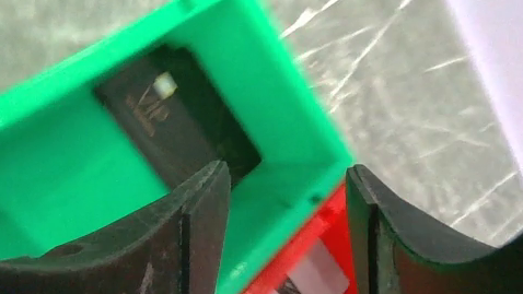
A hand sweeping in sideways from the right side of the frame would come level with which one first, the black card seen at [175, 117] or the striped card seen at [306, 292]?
The striped card
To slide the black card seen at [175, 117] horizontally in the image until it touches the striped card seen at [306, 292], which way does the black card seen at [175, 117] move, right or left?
Right
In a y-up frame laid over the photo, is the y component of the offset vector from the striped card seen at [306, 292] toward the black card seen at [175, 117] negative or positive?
Positive
